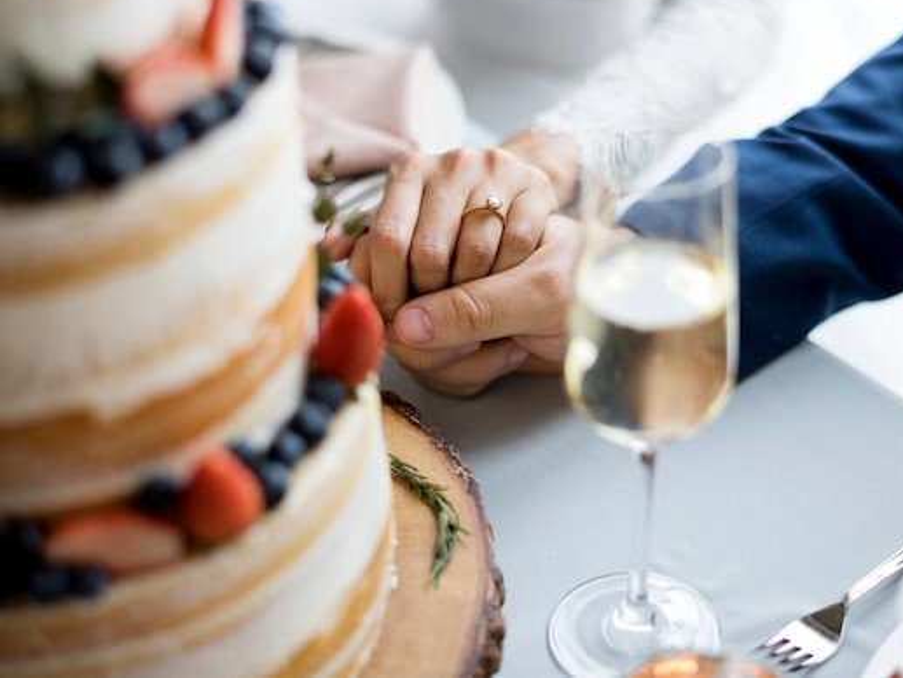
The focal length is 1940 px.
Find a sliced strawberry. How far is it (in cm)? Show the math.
Position in the image: (116, 540)
Edges: (46, 540), (184, 542)
Size in pixels = sqrt((184 - 46)^2 + (542 - 540)^2) = 138 px
Actual size: about 4.8 cm
Distance = focal length * actual size / size in pixels = 1940 * 4.8 / 138 = 67.5 cm
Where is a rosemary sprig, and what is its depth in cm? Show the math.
Position in the image: (437, 509)
Edges: (393, 455), (451, 560)
Size in pixels = sqrt((451 - 393)^2 + (560 - 455)^2) = 120 px
Actual size: about 5.1 cm
Distance = focal length * actual size / size in pixels = 1940 * 5.1 / 120 = 82.5 cm
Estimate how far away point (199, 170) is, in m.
0.644
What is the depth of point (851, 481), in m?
0.902
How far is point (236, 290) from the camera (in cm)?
66.9
